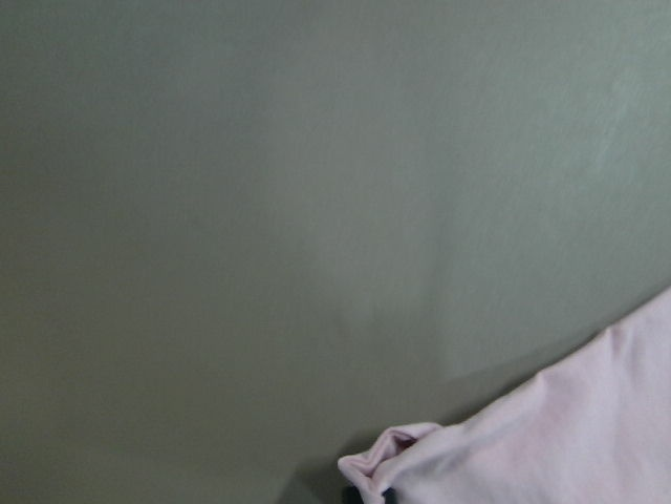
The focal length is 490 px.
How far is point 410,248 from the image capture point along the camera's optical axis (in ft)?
0.55

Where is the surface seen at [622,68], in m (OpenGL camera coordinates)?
(0.106, 0.069, -0.180)

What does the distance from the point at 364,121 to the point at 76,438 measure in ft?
0.47

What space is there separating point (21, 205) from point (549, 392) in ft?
0.62

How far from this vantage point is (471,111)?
6.89 inches

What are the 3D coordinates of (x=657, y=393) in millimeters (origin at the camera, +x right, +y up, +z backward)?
(112, -48, -169)

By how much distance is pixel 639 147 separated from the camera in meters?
0.18

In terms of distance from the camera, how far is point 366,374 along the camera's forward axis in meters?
0.16

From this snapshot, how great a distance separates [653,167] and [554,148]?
38 millimetres

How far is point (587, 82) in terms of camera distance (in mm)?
178

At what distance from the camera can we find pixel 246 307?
16.4 centimetres

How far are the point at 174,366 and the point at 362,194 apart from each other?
0.09 metres

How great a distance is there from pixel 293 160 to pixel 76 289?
0.08m

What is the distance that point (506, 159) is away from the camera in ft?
0.57

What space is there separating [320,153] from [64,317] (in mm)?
101

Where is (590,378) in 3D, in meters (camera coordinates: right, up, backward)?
(0.087, -0.042, -0.167)

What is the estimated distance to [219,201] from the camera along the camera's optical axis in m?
0.17

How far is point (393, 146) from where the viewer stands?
0.17m
